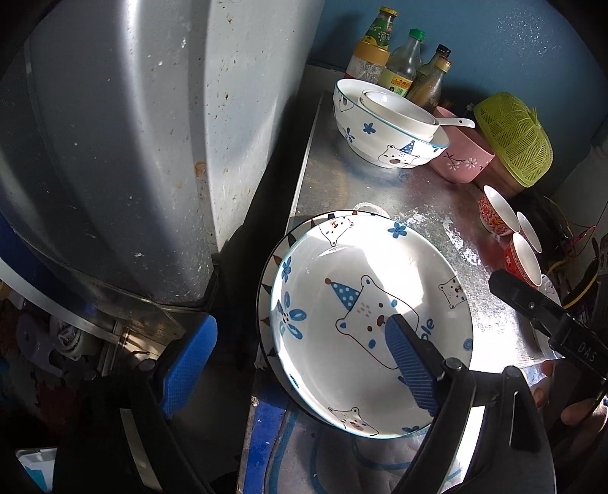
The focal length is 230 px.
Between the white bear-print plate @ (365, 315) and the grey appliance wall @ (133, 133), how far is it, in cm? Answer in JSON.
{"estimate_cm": 19.3}
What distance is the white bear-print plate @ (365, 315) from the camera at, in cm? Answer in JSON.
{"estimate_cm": 18.5}
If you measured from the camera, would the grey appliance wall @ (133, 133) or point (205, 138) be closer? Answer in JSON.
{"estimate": "grey appliance wall @ (133, 133)"}
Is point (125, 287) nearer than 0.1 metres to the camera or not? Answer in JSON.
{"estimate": false}
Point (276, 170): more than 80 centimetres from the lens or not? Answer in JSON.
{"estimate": false}
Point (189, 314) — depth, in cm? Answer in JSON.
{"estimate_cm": 20.3}
